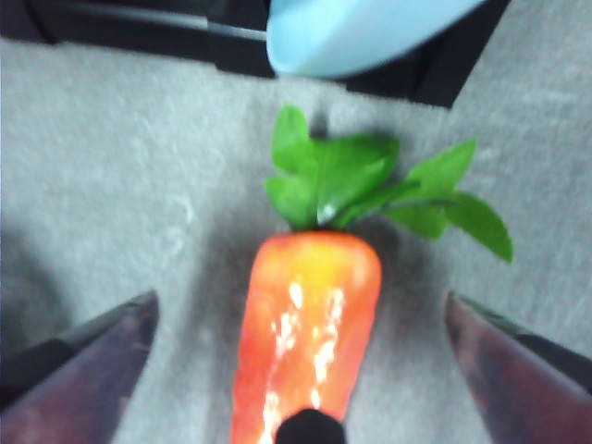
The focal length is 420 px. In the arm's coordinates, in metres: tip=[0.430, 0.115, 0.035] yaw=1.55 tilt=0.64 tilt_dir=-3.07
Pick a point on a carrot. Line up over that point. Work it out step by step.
Carrot: at (315, 275)
Going straight down, the gripper lands at: (303, 301)
Error right in the picture ~ 0.005 m
Error up in the picture ~ 0.005 m
Picture right, in the arm's axes = (cos(yaw), sin(yaw)) = (cos(1.55), sin(1.55)) = (0.021, 1.000)
Picture up, in the arm's axes = (-sin(yaw), cos(yaw)) = (-1.000, 0.021)
Move = error right * picture right + error up * picture up = 0.005 * (0.021, 1.000) + 0.005 * (-1.000, 0.021) = (-0.005, 0.005) m
Goal = tip + move = (0.430, 0.115) + (-0.005, 0.005) = (0.425, 0.120) m
Length of the move = sqrt((-0.005)**2 + 0.005**2) = 0.007 m
Lined up already (within 0.02 m)? 0.007 < 0.02, so yes
